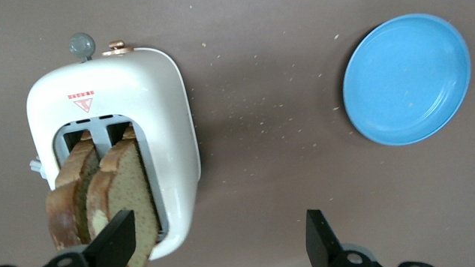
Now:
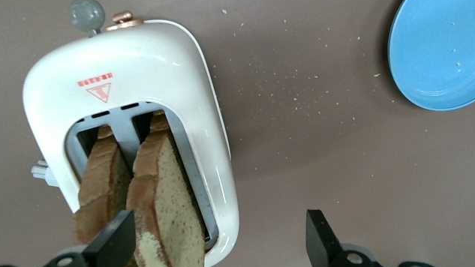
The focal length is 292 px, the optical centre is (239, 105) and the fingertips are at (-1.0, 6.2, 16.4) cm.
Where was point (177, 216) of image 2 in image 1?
[130, 205]
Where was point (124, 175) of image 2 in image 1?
[95, 169]
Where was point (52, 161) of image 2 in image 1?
[42, 154]
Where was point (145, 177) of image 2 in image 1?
[107, 171]
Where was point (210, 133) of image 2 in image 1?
[168, 144]
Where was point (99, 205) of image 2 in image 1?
[69, 187]
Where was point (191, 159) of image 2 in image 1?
[150, 163]
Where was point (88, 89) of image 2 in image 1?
[75, 101]
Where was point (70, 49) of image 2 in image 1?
[65, 71]
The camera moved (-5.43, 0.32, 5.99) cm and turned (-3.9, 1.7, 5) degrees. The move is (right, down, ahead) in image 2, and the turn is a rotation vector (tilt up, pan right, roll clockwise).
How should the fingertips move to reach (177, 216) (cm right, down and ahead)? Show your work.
Same point in image 1: (130, 205)
Lens distortion: small
Corrected for the turn = (130, 205) rotated by (3.9, -1.7, -5) degrees = (131, 194)
Disparity in x = 131 - 177 = -46 px
Pixels from centre = 131 - 239 = -108 px
Depth = (focal length × move right - pixels from centre × move ahead) / disparity = (292 × (-5.43) - (-108) × 5.99) / (-46) = (-1585.56 - (-646.92)) / (-46) = -938.64 / (-46) = 20.4 cm
Right of the camera = (x - centre x) × depth / focal length = (177 - 239) × 20.4 / 292 = -4.3 cm
Down from the camera = (y - centre y) × depth / focal length = (216 - 105) × 20.4 / 292 = 7.8 cm
From the fingertips = (right, down, depth) - fingertips = (-4.3, 7.8, 20.4) - (-1.0, 6.2, 16.4) = (-3.3, 1.6, 4.0) cm
Between the fingers? no
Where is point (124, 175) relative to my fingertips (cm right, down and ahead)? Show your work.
Same point in image 1: (95, 169)
Lens distortion: small
Corrected for the turn = (95, 169) rotated by (3.9, -1.7, -5) degrees = (92, 162)
Disparity in x = 92 - 124 = -32 px
Pixels from centre = 92 - 239 = -147 px
Depth = (focal length × move right - pixels from centre × move ahead) / disparity = (292 × (-5.43) - (-147) × 5.99) / (-32) = (-1585.56 - (-880.53)) / (-32) = -705.03 / (-32) = 22.0 cm
Right of the camera = (x - centre x) × depth / focal length = (124 - 239) × 22.0 / 292 = -8.7 cm
Down from the camera = (y - centre y) × depth / focal length = (175 - 105) × 22.0 / 292 = 5.3 cm
From the fingertips = (right, down, depth) - fingertips = (-8.7, 5.3, 22.0) - (-1.0, 6.2, 16.4) = (-7.7, -0.9, 5.6) cm
Between the fingers? no
